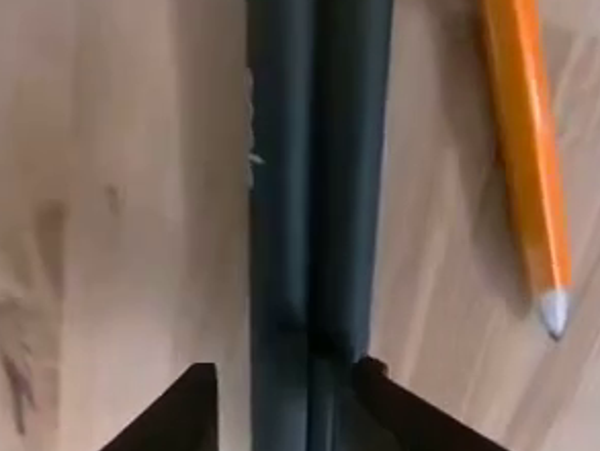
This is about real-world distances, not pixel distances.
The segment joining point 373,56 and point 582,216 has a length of 5 centimeters.
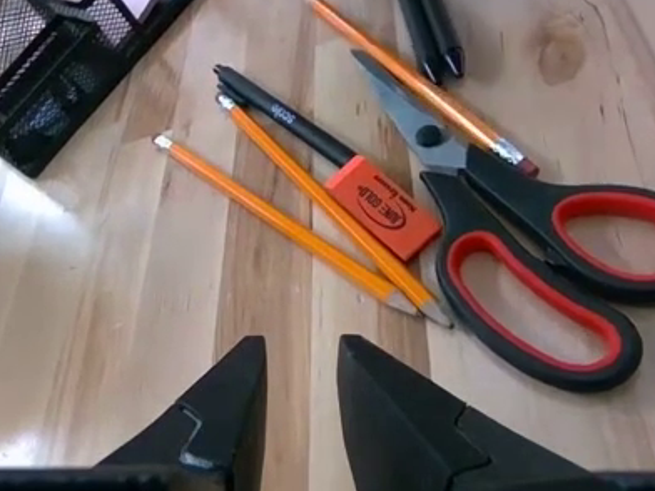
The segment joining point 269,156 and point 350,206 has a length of 7 centimeters.
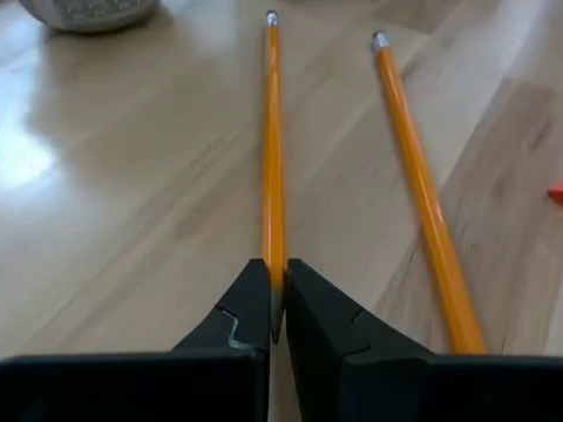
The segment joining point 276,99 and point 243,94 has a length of 2 centimeters.
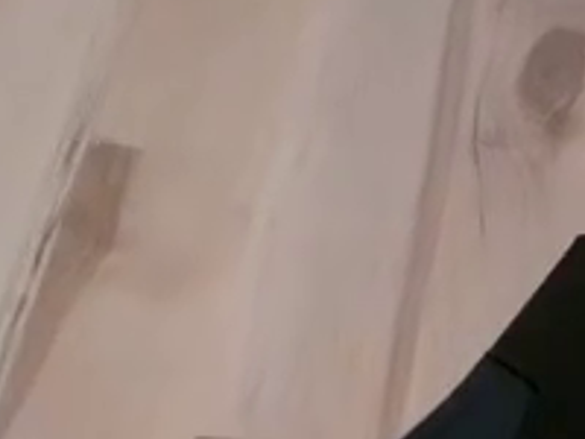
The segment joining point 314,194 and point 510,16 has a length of 7 centimeters.
